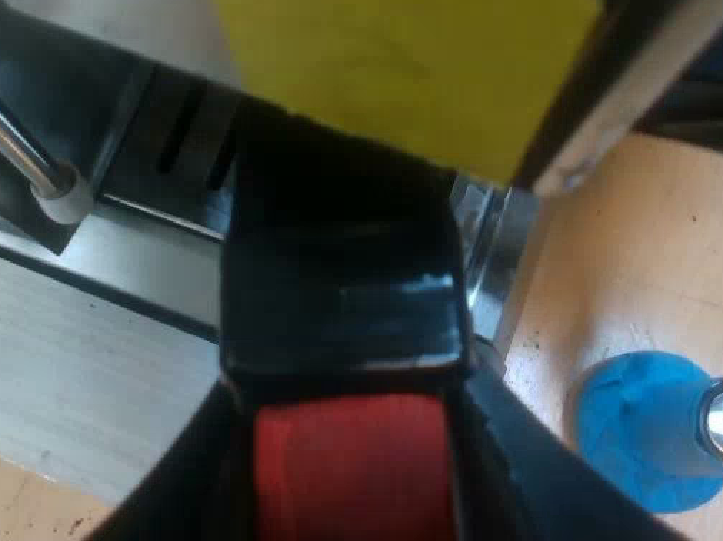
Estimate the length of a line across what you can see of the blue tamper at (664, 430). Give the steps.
Real size ≈ 5.0 cm
Opposite edges: (664, 351), (664, 513)
Size in the image = 513 - 351 = 162 px
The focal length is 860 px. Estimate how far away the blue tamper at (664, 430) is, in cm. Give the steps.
Depth = focal length · real size / size in the image = 860 · 5.0 / 162 = 26.5 cm
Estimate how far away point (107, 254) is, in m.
0.251
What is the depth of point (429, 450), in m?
0.088
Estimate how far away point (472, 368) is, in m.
0.092
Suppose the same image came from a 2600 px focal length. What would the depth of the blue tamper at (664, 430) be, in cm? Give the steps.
Depth = focal length · real size / size in the image = 2600 · 5.0 / 162 = 80.2 cm
